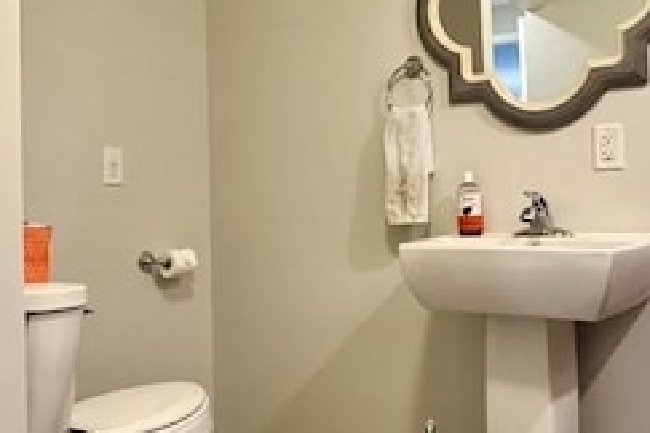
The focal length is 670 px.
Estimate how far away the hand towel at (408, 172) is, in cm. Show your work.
Edge pixels: (408, 103), (408, 226)
Actual size ≈ 36.4 cm
Size in the image = 226 − 103 = 123 px
Depth = focal length × actual size / size in the image = 670 × 36.4 / 123 = 198.3 cm
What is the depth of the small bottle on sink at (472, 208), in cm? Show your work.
Edge pixels: (471, 172), (470, 237)
Actual size ≈ 18.0 cm
Size in the image = √((471 − 470)² + (237 − 172)²) = 65 px
Depth = focal length × actual size / size in the image = 670 × 18.0 / 65 = 185.5 cm
